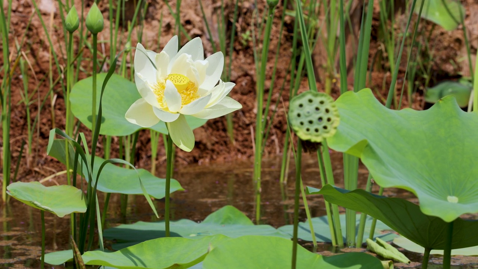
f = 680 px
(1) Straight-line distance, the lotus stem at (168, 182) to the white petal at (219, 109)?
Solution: Roughly 0.6 feet.
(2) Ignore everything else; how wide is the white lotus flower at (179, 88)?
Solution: Roughly 0.6 feet.
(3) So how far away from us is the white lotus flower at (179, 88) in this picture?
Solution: Roughly 4.5 feet.
